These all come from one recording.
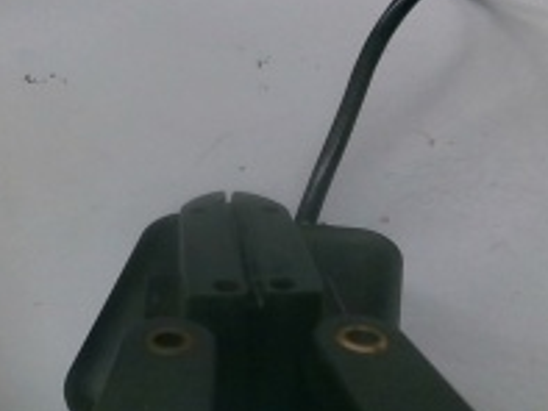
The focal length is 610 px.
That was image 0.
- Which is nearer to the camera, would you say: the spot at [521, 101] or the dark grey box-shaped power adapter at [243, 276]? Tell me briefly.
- It's the dark grey box-shaped power adapter at [243, 276].
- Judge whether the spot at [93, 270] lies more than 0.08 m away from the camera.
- Yes
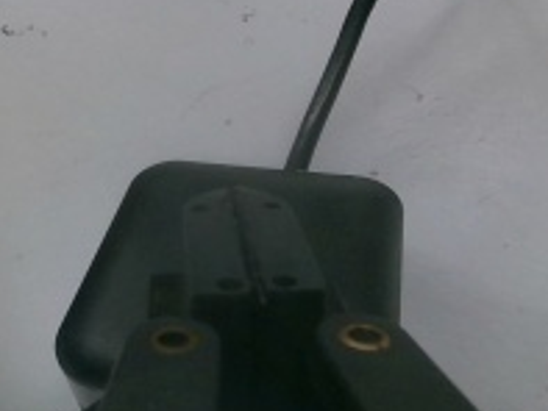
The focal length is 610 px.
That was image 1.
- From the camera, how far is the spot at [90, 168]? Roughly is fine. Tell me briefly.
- 0.23 m.
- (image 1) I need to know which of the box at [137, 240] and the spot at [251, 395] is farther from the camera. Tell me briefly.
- It's the box at [137, 240].
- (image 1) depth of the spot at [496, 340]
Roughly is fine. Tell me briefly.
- 0.17 m.
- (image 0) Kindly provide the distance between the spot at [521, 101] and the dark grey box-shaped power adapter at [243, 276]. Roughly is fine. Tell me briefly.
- approx 0.22 m
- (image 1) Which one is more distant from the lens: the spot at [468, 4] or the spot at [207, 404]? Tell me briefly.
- I think the spot at [468, 4].
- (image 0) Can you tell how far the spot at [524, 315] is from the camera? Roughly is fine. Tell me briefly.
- I'd say 0.19 m.
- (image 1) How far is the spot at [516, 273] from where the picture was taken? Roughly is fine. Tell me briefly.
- The spot at [516, 273] sits about 0.19 m away.
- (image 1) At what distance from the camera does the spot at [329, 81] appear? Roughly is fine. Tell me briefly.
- 0.20 m.
